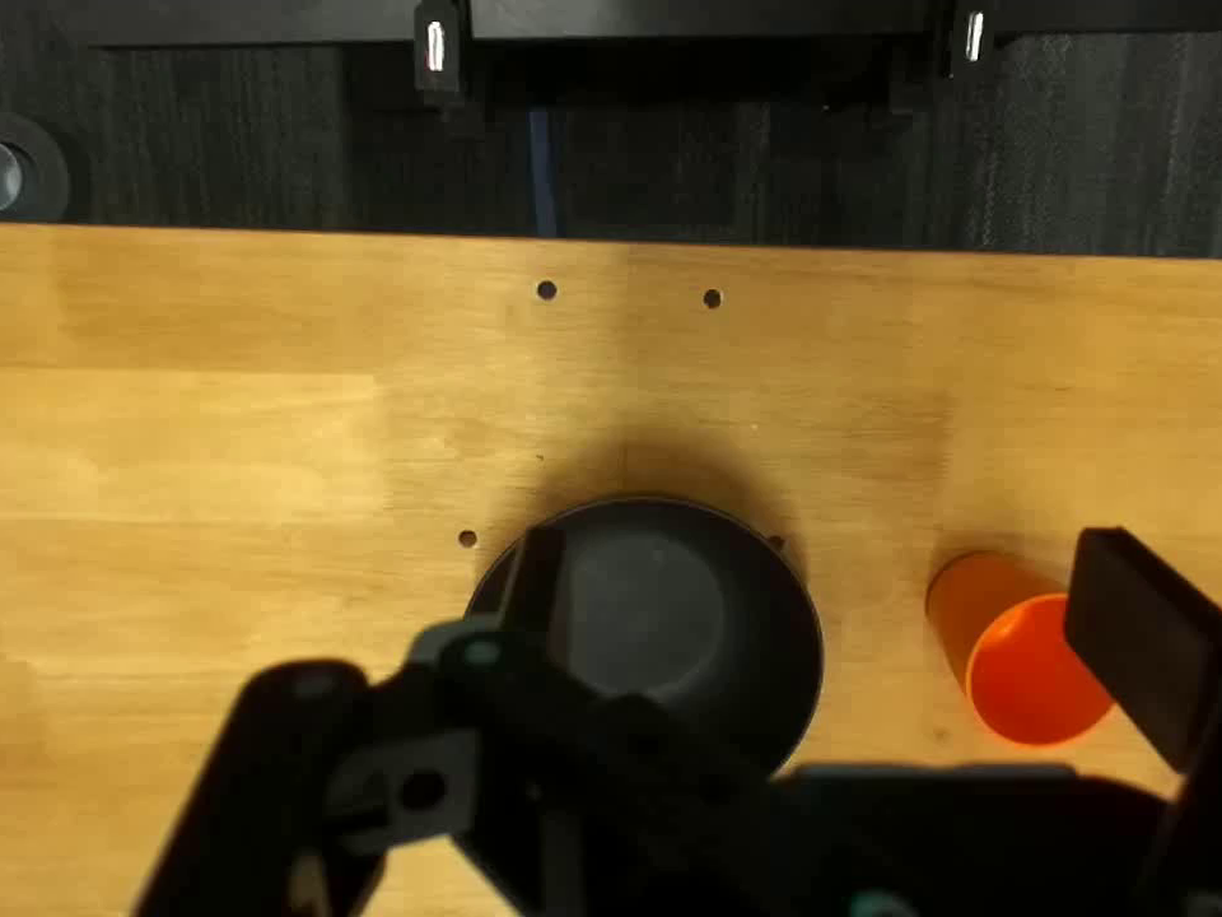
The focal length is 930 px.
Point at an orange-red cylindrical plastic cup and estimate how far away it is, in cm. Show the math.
Position in the image: (996, 609)
Edge pixels: (972, 553), (1059, 742)
Size in pixels = √((1059 − 972)² + (742 − 553)²) = 208 px
Real size ≈ 10.0 cm
Distance from the camera = focal length × real size / size in pixels = 930 × 10.0 / 208 = 44.7 cm
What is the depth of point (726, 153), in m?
1.261
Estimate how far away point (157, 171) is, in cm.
120.6
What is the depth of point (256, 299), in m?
0.458
